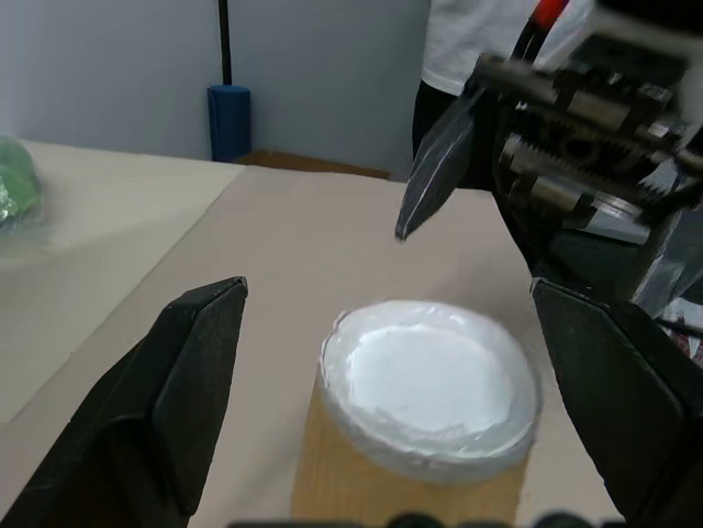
Q: Depth of pixel column 581, row 175 from the viewer (centimetres)? Digits only.
A: 14.4
Q: the depth at pixel column 472, row 132 (centimetres)? Digits only.
A: 14.1
Q: Estimate the distance between the camera and pixel column 174, row 486. (Unit: centimetres) Digits only.
A: 6.4
Q: Compute the depth of pixel column 611, row 40 in camera coordinates. (Unit: centimetres) Digits only.
A: 13.1
Q: Estimate depth: pixel column 580, row 367. (Unit: centimetres) Digits only.
A: 8.2
Q: What distance is pixel column 560, row 171 from the camera at (centimetres)? Digits only.
A: 14.6
